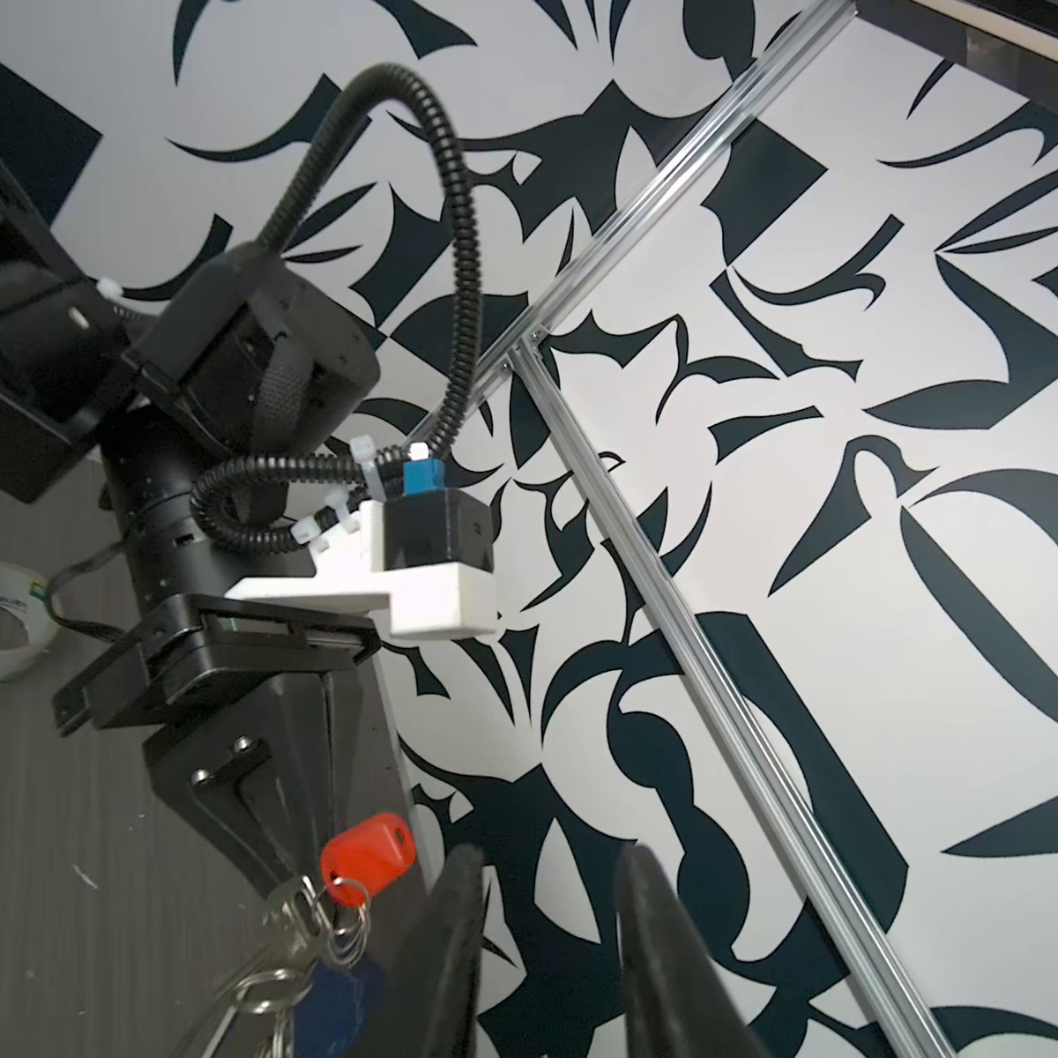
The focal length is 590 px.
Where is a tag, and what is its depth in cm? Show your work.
Location: (373, 853)
Edge pixels: (349, 830), (385, 887)
Size in the image = √((385 - 349)² + (887 - 830)²) = 67 px
Real size ≈ 2.2 cm
Distance = focal length · real size / size in the image = 590 · 2.2 / 67 = 19.4 cm
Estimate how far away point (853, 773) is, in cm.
50.5
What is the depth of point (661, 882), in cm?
7.9
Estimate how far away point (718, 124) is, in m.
0.73
